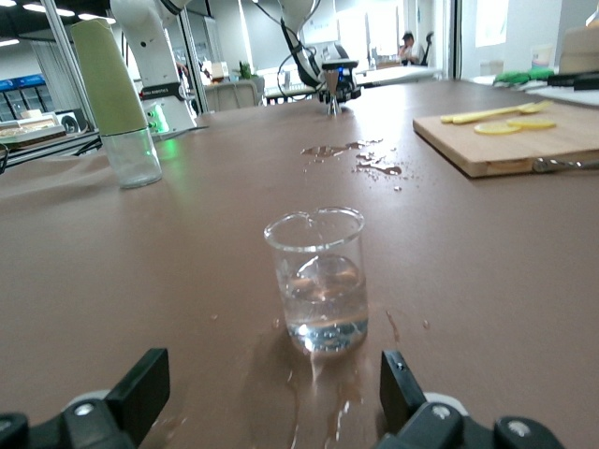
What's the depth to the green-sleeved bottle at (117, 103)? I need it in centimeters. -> Maybe 52.1 cm.
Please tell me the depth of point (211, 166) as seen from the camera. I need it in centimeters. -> Around 61.8 cm.
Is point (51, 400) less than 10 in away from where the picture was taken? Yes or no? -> yes
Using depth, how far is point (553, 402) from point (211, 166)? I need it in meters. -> approx 0.568 m
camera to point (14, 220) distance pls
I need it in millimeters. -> 483 mm from the camera.
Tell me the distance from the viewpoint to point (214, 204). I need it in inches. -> It's about 16.7 in away.
